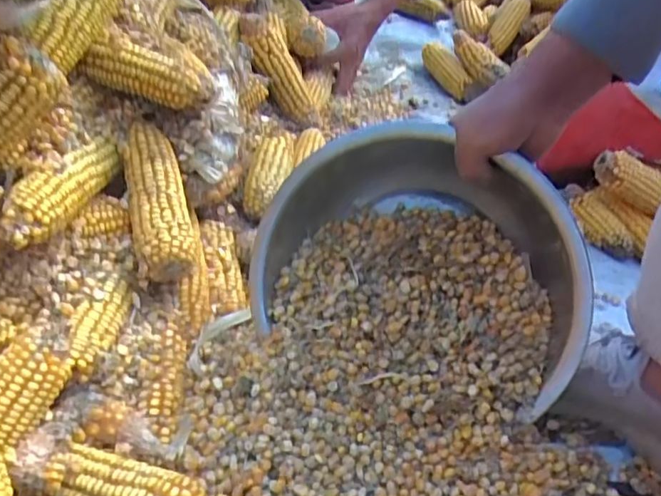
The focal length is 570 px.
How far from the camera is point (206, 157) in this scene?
1.871ft

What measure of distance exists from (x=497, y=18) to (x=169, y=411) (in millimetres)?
934

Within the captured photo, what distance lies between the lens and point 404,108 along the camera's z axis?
3.160 ft

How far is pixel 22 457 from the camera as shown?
1.173 ft

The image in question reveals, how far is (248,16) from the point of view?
815 millimetres

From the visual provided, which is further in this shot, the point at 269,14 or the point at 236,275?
the point at 269,14

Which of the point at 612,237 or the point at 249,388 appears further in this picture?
the point at 612,237

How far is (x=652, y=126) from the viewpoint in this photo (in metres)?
0.762

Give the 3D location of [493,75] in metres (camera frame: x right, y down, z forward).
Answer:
(0.292, -0.308, 1.011)

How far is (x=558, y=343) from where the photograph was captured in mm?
470

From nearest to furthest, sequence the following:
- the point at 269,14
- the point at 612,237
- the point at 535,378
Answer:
the point at 535,378, the point at 612,237, the point at 269,14

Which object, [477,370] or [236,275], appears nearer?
[477,370]

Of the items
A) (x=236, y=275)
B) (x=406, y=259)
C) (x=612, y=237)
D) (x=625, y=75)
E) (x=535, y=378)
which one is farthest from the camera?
(x=612, y=237)

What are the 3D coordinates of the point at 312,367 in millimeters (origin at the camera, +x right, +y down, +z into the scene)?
(-16, 103, 489)

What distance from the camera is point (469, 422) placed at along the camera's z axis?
1.514ft

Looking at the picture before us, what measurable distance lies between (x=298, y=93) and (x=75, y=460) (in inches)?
22.81

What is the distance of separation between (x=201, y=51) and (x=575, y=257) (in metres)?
0.474

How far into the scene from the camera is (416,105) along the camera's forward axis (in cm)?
98.9

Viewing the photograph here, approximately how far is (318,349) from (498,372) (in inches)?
6.07

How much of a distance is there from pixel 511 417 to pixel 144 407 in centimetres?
29.8

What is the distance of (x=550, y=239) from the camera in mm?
518

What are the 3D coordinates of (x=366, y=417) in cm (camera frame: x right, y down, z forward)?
(3.1, 14.6, 48.5)

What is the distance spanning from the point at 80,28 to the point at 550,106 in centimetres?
39.9
